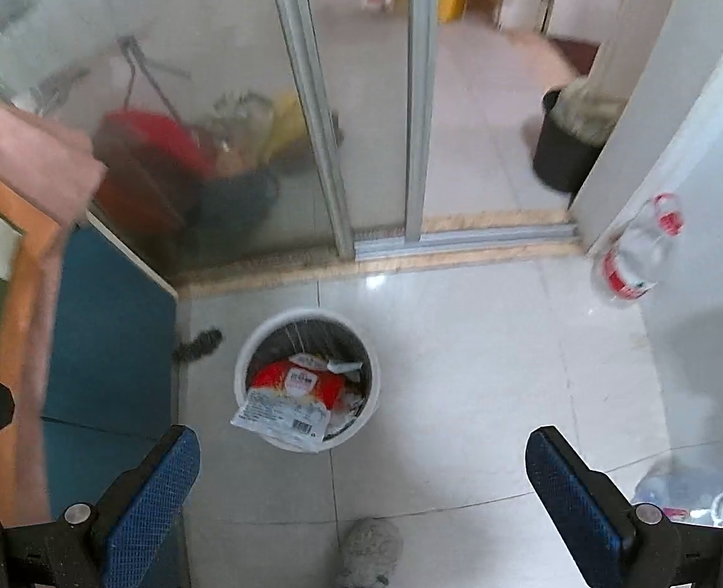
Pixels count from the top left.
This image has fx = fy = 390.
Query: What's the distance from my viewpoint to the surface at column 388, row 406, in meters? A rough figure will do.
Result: 0.86 m
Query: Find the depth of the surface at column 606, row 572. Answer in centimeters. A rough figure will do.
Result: 6 cm
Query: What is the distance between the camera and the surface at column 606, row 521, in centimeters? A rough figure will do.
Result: 6 cm
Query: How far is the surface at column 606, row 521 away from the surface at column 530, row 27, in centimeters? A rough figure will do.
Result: 207 cm
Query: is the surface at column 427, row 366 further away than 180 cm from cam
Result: no
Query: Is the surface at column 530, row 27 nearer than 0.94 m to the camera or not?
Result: no
